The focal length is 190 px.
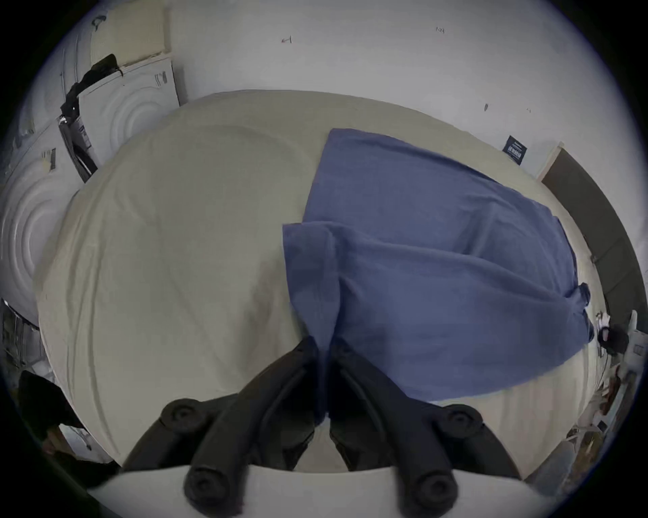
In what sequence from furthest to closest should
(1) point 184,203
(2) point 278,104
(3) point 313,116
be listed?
1. (2) point 278,104
2. (3) point 313,116
3. (1) point 184,203

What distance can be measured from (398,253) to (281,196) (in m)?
0.13

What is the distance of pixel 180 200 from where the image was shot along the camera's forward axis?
7.23 inches

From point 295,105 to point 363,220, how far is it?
0.47m

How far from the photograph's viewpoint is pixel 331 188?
0.21 meters

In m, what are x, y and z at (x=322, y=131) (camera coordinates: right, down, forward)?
(-0.004, -0.229, 0.293)

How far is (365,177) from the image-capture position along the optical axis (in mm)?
223

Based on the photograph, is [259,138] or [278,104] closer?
[259,138]

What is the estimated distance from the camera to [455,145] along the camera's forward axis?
39.2cm

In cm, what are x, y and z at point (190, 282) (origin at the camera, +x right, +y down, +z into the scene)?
(-11.5, 2.0, 13.8)

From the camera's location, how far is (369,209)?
0.653ft

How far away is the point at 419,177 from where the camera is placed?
23.2 centimetres

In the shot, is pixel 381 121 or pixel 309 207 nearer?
pixel 309 207

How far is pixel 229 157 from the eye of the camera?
0.758ft

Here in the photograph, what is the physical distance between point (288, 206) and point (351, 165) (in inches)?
4.39

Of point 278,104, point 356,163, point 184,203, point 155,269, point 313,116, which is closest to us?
point 155,269

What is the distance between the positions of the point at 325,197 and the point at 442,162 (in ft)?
0.75

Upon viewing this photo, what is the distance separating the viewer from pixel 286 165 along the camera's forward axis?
221 mm

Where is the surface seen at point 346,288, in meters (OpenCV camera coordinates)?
(0.019, 0.025, 0.162)

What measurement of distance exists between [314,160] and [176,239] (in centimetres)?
19.1

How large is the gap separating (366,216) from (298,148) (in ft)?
0.50

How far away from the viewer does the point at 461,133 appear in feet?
1.86

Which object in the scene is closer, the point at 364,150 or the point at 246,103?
the point at 364,150
